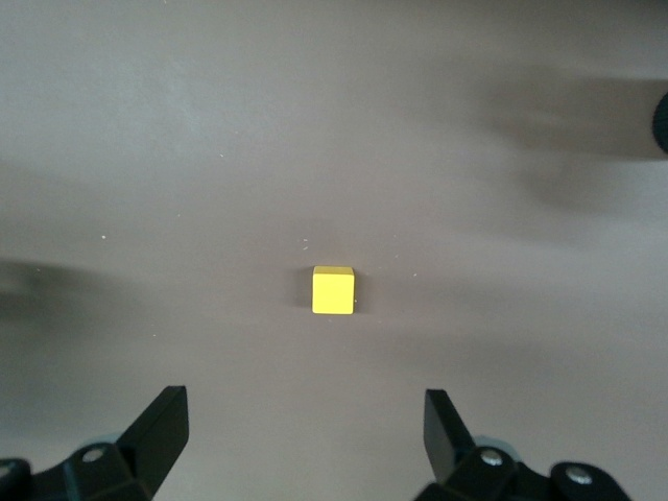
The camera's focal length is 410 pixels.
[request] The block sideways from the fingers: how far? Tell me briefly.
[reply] Estimate: 0.9 cm to the right.
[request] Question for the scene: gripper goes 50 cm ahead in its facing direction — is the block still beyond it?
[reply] no
